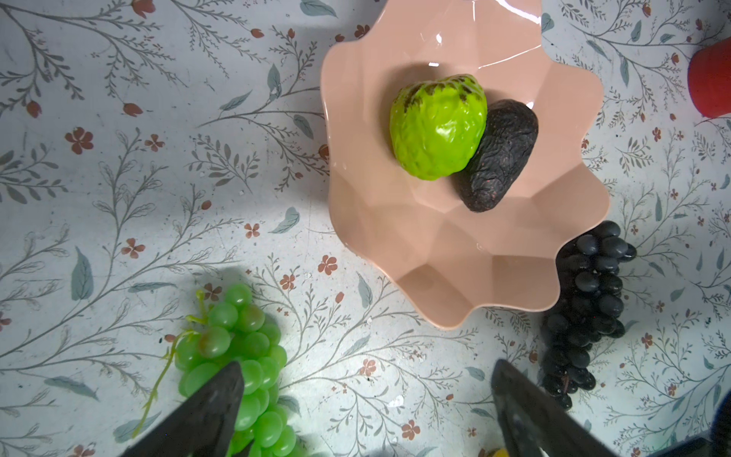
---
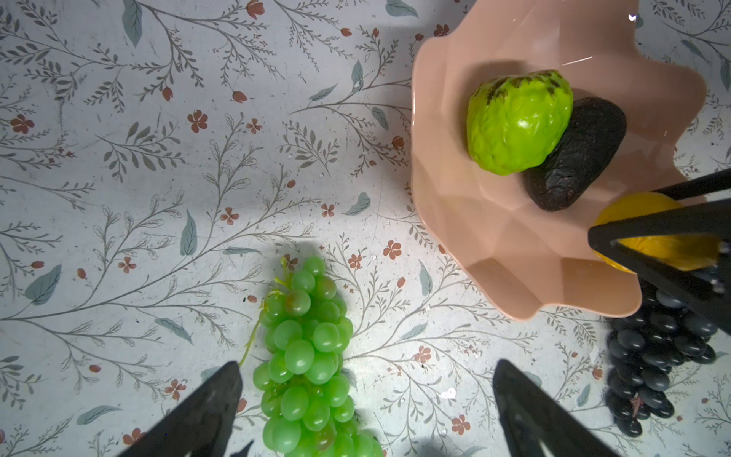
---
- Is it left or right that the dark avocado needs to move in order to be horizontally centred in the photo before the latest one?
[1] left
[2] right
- 1
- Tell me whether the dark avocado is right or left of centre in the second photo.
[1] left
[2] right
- 2
